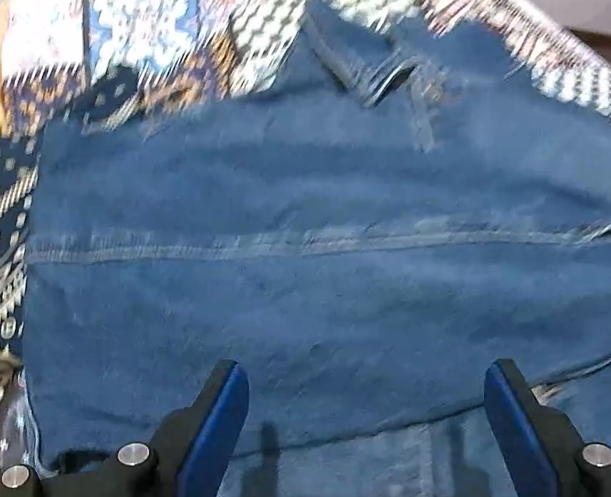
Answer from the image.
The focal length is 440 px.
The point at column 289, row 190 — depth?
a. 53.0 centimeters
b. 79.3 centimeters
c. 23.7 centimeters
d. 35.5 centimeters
c
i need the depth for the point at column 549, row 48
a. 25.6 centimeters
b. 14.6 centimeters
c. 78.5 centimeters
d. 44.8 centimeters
d
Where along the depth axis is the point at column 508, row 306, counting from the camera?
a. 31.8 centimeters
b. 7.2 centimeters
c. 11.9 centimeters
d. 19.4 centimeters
d
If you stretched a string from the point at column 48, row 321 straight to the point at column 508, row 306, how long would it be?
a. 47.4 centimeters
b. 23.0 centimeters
b
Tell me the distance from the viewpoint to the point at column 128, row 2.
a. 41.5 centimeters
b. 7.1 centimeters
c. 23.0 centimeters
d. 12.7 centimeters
a
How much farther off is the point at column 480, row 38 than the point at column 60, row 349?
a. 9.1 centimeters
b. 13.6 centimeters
b
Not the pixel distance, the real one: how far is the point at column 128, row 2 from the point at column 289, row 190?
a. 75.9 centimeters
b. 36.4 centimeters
b
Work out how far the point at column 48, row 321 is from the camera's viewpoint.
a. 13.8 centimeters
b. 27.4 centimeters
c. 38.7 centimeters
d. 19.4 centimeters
d
